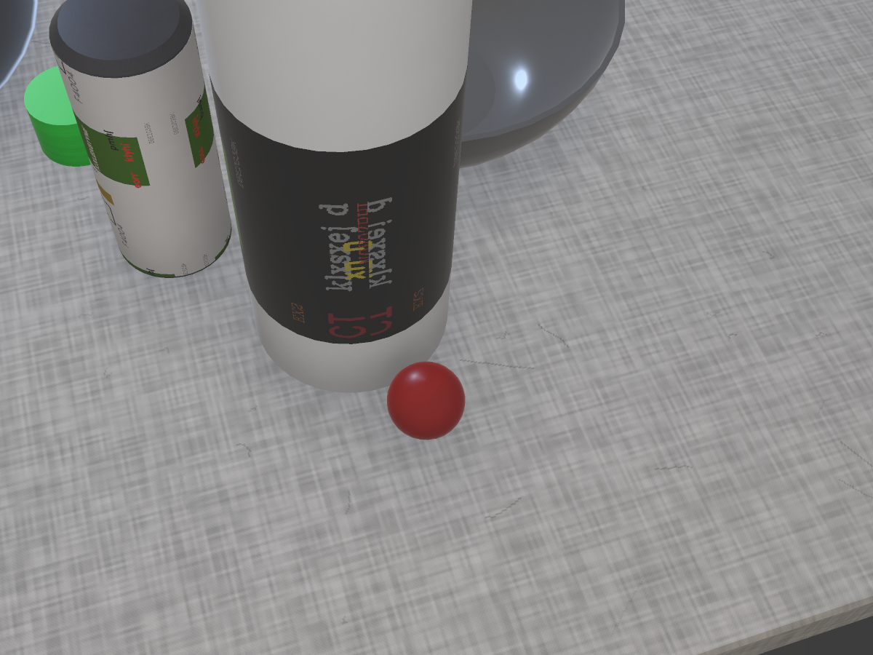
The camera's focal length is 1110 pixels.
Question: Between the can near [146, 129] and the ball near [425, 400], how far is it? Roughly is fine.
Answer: around 6 inches

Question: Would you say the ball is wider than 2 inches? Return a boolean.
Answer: false

